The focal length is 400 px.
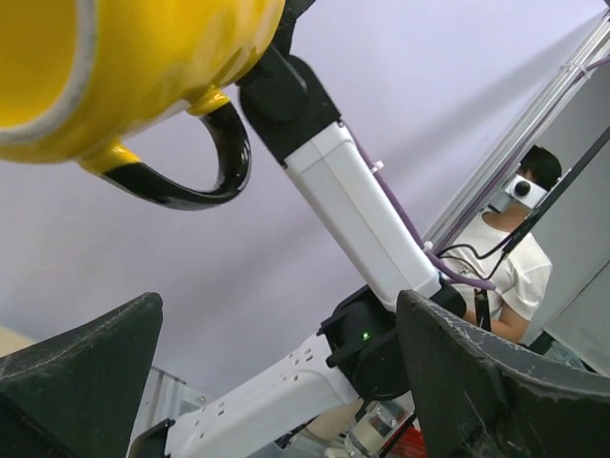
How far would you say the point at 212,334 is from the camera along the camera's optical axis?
70.8 cm

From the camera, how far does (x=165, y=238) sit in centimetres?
63.5

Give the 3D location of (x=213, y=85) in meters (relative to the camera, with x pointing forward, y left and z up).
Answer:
(0.110, 0.025, 0.039)

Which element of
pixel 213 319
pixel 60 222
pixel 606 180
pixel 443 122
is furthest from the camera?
pixel 606 180

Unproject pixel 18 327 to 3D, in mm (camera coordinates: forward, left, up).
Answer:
(608, 445, -153)

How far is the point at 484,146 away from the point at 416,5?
0.832 ft

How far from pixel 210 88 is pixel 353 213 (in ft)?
0.741

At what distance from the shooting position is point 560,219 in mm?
2508

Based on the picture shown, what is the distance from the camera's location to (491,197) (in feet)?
2.269

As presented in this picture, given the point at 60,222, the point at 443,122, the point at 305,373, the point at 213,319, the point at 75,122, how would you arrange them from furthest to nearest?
1. the point at 213,319
2. the point at 443,122
3. the point at 60,222
4. the point at 305,373
5. the point at 75,122

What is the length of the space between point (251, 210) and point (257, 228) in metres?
0.032

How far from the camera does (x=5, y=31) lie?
7.7 centimetres

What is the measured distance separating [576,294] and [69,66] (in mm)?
3351

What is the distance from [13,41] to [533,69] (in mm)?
740

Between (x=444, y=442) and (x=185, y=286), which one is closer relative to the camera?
(x=444, y=442)

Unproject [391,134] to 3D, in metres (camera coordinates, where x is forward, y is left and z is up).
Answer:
(0.645, -0.139, 0.151)

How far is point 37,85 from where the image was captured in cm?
8.0

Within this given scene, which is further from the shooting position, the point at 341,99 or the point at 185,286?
the point at 185,286

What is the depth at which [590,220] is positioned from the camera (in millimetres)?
2563

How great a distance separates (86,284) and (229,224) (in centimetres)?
24.9

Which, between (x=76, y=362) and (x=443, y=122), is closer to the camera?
(x=76, y=362)

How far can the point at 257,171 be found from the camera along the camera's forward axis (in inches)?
24.52

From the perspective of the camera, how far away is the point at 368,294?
1.324ft
